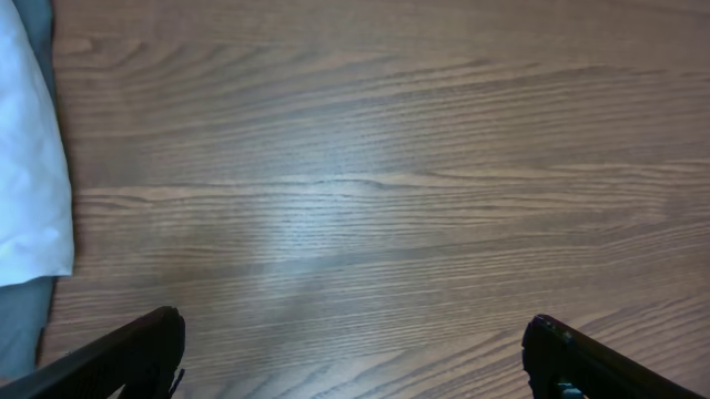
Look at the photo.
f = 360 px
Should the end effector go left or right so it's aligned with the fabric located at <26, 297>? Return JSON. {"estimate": "left"}
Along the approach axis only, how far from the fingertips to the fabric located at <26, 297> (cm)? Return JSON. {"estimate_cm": 11.5}
